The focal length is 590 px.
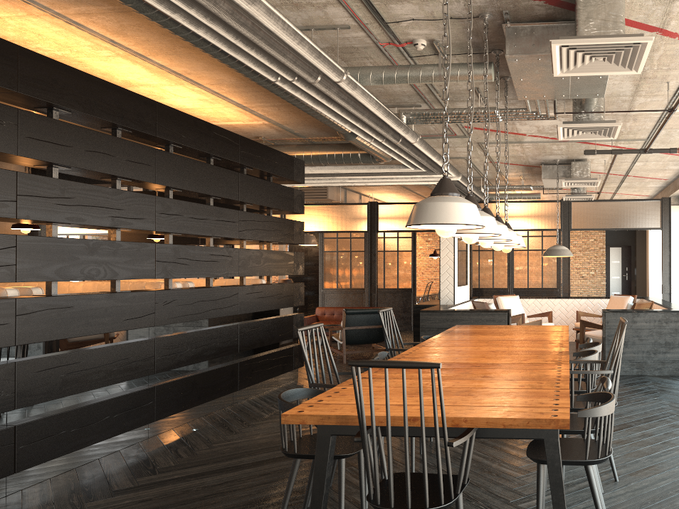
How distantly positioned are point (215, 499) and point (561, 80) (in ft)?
12.3

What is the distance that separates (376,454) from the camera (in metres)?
2.28

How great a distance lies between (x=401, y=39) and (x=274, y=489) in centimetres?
325

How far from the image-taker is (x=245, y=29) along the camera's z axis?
3.61 metres

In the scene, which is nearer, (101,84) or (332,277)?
(101,84)

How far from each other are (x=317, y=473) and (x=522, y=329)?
316 centimetres

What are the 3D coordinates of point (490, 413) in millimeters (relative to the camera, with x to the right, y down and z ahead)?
(584, 633, 2282)

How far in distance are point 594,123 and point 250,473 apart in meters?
4.04

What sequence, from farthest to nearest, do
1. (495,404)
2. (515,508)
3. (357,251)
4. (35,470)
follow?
(357,251) → (35,470) → (515,508) → (495,404)

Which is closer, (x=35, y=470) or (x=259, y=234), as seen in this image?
(x=35, y=470)

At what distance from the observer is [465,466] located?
7.91 ft

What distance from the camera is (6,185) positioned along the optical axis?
4274 millimetres

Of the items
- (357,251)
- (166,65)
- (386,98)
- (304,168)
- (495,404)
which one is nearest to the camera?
(495,404)

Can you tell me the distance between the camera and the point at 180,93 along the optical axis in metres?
6.54

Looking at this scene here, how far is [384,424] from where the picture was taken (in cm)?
237

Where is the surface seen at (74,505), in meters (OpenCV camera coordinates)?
(-1.46, 1.46, 4.02)

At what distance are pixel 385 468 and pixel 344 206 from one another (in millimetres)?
10322

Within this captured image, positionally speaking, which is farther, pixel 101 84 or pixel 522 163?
pixel 522 163

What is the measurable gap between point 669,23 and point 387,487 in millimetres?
3537

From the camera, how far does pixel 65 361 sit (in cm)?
464

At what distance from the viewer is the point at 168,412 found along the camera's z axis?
18.3ft

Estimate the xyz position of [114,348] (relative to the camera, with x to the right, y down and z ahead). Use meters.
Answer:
(-1.58, 0.70, 5.04)

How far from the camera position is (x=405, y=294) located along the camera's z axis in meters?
13.3
